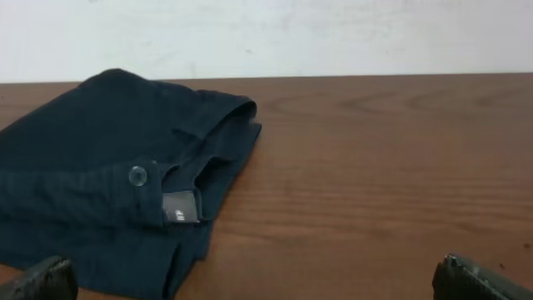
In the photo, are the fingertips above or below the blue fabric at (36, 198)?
below
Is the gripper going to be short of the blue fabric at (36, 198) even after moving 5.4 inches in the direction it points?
yes
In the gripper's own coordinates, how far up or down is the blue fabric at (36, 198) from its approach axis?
down 4.0 inches
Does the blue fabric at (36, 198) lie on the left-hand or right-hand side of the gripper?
left
